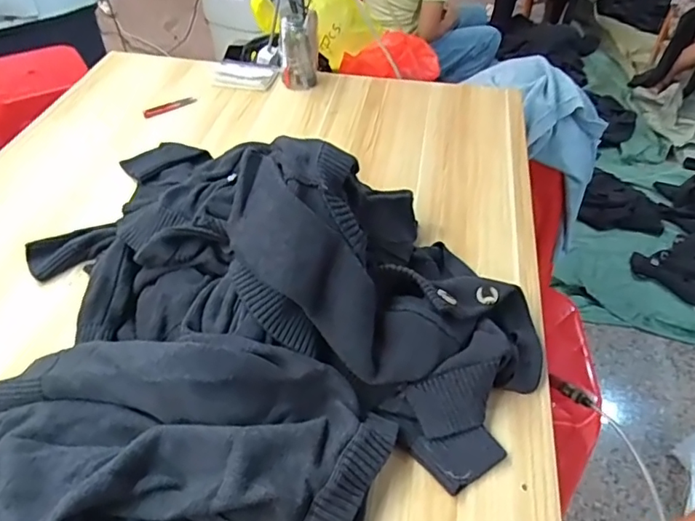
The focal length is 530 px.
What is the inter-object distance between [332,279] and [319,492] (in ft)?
0.73

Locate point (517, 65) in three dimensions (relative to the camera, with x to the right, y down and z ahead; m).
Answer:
(0.437, -0.499, 1.361)

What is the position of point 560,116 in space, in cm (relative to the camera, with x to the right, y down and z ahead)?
(53.5, -36.3, 133.2)

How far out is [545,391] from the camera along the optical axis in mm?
668

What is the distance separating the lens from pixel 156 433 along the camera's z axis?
0.54 meters

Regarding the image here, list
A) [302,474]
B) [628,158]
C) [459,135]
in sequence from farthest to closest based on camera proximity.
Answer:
[628,158] > [459,135] > [302,474]

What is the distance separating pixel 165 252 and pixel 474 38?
1.83 meters

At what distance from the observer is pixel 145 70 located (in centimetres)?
126.8

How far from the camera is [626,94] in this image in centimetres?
249.8

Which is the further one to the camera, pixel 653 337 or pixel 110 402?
pixel 653 337

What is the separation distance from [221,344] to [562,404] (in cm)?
60.8

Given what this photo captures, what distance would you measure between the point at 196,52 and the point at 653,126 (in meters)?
2.16

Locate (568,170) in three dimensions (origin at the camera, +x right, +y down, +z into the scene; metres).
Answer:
(0.570, -0.233, 1.373)

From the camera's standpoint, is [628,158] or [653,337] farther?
[628,158]

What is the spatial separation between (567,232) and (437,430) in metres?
1.06

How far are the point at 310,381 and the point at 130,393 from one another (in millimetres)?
192

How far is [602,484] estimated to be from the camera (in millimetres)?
1285

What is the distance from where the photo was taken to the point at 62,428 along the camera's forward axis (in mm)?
581

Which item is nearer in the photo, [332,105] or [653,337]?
[332,105]

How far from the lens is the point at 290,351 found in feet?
1.95

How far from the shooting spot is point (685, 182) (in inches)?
81.16

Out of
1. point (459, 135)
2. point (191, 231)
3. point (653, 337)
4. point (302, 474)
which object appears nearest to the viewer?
point (302, 474)

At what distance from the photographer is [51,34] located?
194.3cm
